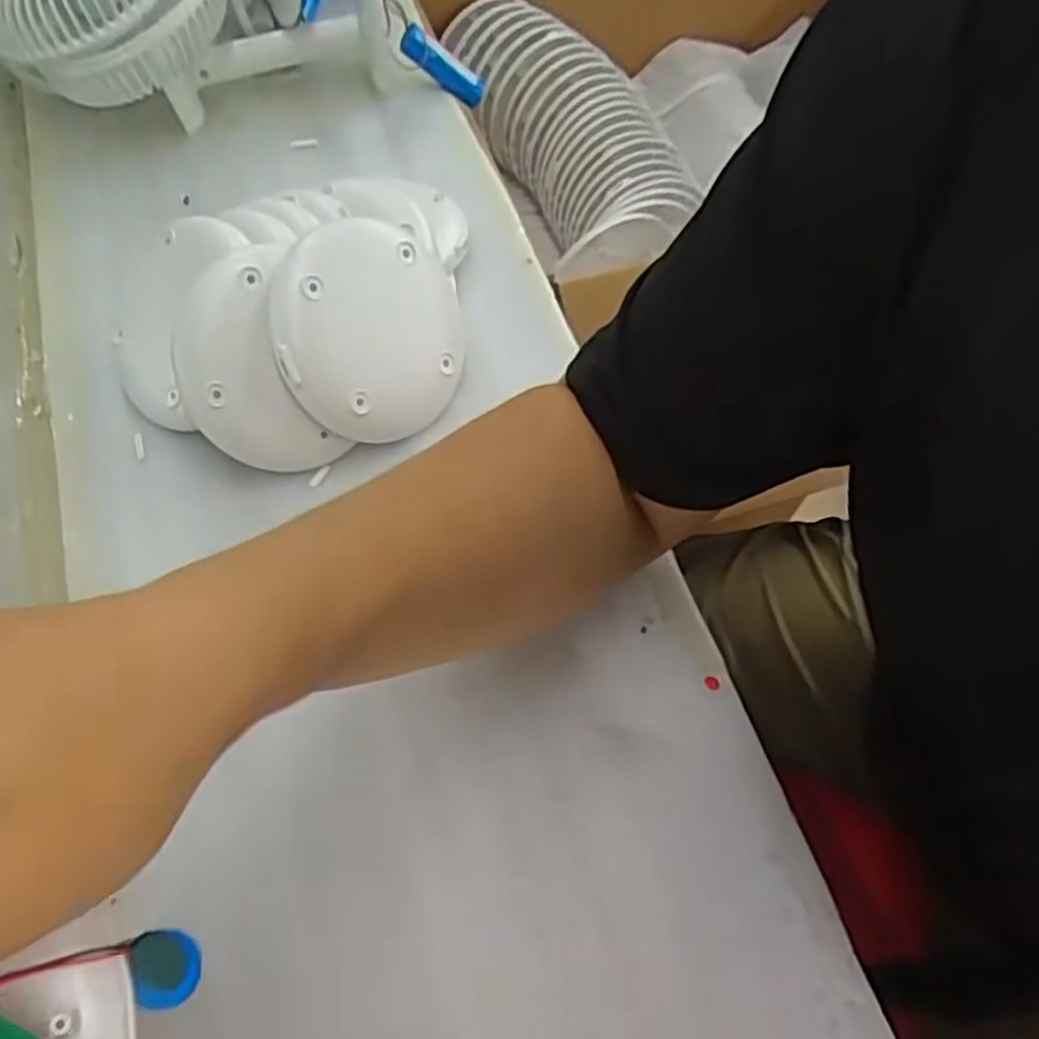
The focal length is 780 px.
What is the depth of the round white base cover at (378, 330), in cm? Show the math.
Edge pixels: (365, 217), (367, 445)
Real size ≈ 11.7 cm
Size in the image = √((367 − 365)² + (445 − 217)²) = 228 px
Distance = focal length × real size / size in the image = 780 × 11.7 / 228 = 40.0 cm
